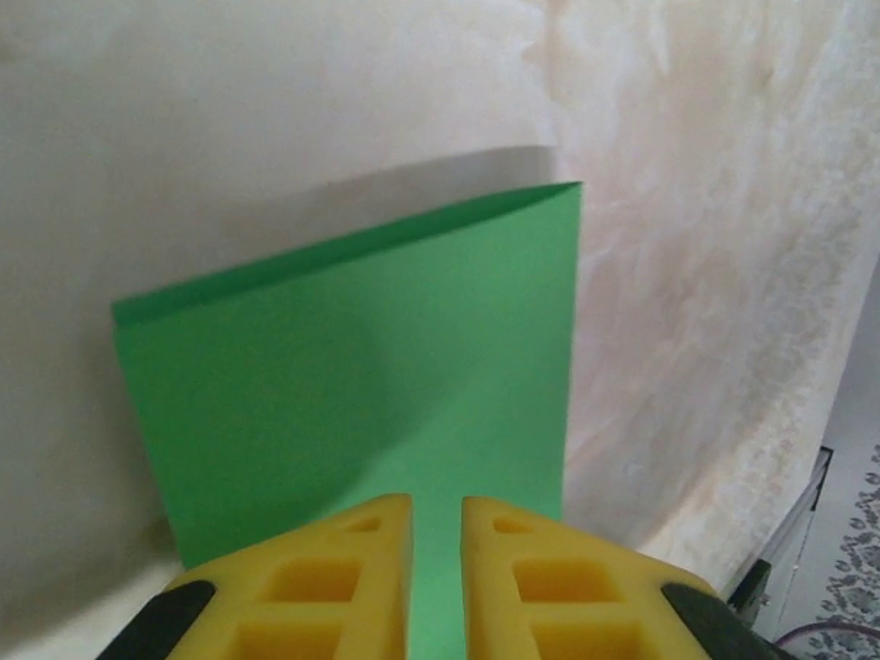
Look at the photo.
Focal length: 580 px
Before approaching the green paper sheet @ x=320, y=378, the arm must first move 1.9 cm to the left and 2.2 cm up.
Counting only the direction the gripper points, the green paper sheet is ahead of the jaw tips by 1.0 cm.
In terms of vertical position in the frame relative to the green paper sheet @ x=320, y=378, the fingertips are further down.
